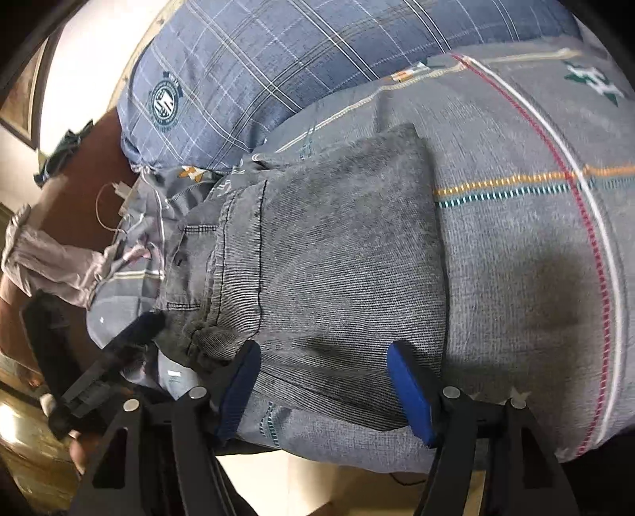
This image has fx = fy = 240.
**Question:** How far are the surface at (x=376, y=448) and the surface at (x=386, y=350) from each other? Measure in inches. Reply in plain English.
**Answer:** approx 2.3 in

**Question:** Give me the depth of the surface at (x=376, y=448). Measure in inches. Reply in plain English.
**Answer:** It's 4.4 in away.

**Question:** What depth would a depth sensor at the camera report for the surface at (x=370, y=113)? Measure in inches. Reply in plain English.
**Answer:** Around 8.8 in.

